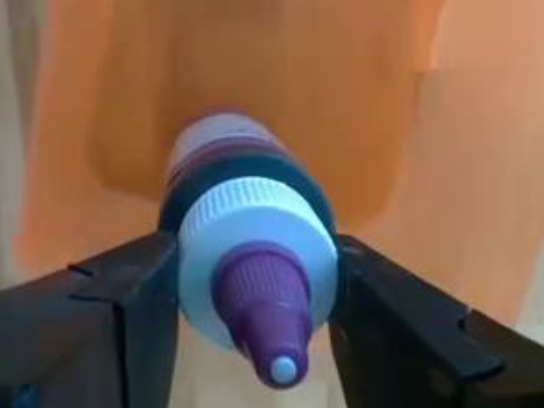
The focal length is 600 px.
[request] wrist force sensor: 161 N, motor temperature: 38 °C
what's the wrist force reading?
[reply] The wrist force sensor reads 161 N.
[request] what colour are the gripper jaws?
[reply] Black
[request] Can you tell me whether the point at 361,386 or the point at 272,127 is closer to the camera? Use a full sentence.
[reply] Of the point at 272,127 and the point at 361,386, the one nearer the lens is the point at 361,386.
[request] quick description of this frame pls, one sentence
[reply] A bottle with a pointed nozzle sits between two gripper jaws, seen from the nozzle end, over a surface with orange areas.
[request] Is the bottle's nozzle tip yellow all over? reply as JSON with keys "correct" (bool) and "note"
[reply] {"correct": false, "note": "The nozzle tip is purple with a light blue end, not yellow."}
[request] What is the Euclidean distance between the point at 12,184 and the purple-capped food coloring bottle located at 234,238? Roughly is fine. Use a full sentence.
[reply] The segment joining the point at 12,184 and the purple-capped food coloring bottle located at 234,238 has a length of 13cm.
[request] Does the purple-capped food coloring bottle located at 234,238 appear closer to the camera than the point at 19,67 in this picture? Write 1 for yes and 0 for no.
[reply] 1
